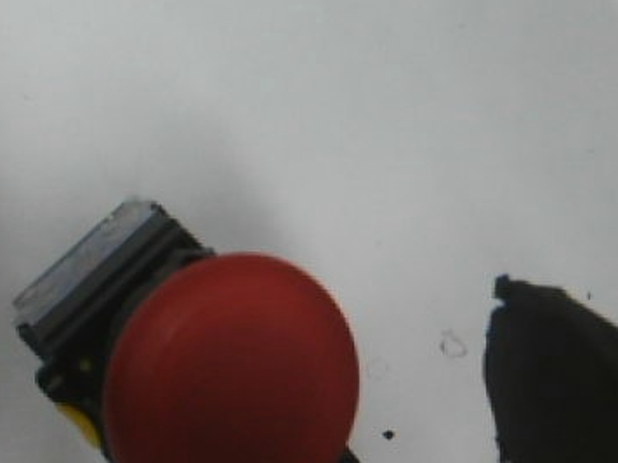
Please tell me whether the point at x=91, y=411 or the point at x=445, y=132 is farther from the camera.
the point at x=445, y=132
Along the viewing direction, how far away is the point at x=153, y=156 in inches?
around 7.5 inches
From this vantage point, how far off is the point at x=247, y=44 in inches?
around 7.8 inches
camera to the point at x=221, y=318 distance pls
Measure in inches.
around 4.7 inches
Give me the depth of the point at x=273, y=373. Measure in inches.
around 4.9 inches
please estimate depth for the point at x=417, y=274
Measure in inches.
around 9.0 inches
